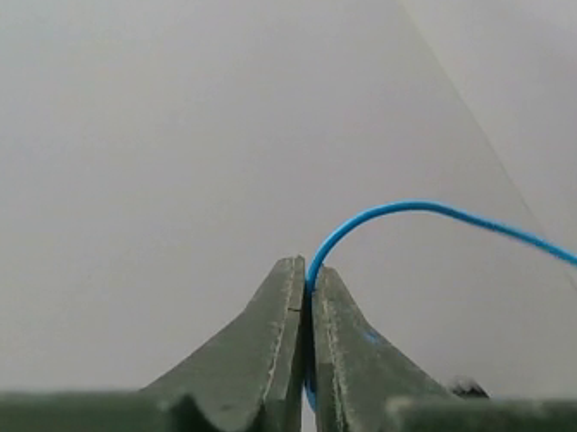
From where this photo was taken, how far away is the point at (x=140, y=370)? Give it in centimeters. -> 68 cm
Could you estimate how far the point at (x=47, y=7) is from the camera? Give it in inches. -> 26 in
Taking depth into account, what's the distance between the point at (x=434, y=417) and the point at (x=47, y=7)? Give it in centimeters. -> 71 cm
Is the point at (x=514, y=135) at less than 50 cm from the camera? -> No
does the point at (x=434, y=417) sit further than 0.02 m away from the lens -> Yes
